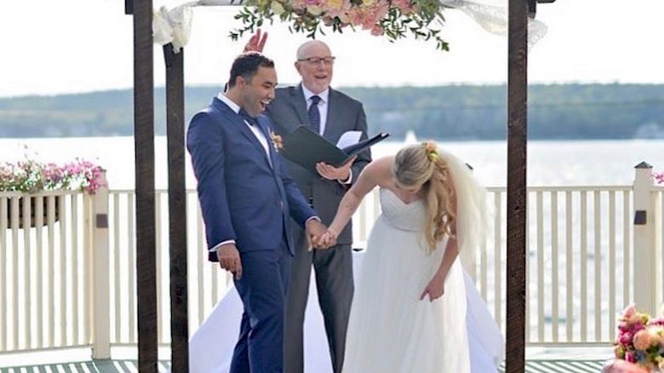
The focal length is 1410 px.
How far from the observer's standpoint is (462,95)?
3528cm

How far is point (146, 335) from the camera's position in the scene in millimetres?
5191

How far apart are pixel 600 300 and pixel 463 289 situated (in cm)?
264

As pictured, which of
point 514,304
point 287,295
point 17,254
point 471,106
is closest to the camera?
point 514,304

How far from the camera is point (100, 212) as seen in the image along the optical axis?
8.03 m

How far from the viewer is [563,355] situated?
8258 millimetres

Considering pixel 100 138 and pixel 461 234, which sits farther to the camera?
pixel 100 138

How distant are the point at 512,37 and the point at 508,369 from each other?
1195mm

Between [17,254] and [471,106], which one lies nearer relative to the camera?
[17,254]

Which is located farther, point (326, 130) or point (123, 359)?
point (123, 359)

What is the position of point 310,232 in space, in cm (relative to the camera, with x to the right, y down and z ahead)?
(-9, 20, 601)

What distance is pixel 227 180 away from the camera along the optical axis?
584 cm

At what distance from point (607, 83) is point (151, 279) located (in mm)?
30745

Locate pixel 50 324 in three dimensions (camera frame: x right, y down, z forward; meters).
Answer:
(-1.60, 0.79, 8.03)

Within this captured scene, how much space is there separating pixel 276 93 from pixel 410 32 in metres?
0.70

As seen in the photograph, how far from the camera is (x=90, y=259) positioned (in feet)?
26.6

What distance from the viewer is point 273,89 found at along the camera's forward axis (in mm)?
5941

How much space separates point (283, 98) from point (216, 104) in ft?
2.57

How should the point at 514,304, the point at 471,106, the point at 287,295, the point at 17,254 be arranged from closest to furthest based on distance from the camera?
the point at 514,304
the point at 287,295
the point at 17,254
the point at 471,106

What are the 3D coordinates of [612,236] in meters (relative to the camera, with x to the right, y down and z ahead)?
(1.65, 0.29, 8.30)

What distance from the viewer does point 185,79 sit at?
255 inches

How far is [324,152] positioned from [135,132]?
1.22 metres

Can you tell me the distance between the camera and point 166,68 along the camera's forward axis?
6.41 metres
